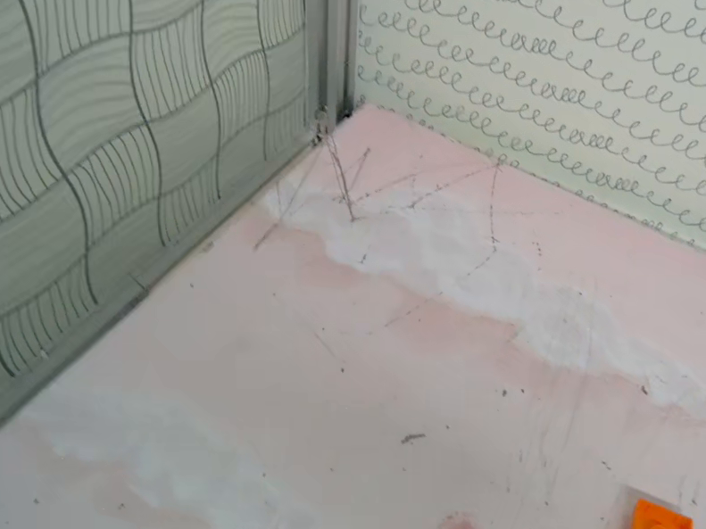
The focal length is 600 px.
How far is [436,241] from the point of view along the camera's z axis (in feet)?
1.43

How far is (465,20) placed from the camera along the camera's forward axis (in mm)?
474

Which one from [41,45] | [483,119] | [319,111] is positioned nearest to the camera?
[41,45]

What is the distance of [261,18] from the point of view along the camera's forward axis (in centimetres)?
47.8

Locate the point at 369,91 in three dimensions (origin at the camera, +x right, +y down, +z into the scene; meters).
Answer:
(0.020, -0.149, 0.568)

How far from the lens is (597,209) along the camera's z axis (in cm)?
47.0

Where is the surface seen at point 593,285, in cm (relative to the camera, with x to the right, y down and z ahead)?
(17.4, 1.5, 41.3)

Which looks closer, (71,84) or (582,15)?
(71,84)

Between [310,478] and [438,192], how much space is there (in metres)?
0.23

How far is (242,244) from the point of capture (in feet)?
1.41

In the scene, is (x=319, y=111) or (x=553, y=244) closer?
(x=553, y=244)

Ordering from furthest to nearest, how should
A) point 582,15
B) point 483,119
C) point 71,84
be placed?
point 483,119
point 582,15
point 71,84

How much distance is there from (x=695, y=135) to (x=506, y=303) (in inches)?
7.90

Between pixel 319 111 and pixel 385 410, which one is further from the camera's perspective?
pixel 319 111

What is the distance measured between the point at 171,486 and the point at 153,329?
91 millimetres

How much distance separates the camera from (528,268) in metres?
0.42

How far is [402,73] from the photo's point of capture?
1.765ft

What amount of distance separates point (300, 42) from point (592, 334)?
13.02 inches

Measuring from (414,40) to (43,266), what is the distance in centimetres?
30.1

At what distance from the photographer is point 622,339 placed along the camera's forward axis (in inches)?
14.99

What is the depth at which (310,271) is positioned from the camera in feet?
1.36

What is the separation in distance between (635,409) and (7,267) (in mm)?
350

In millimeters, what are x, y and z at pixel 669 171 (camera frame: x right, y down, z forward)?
(258, -73, 445)
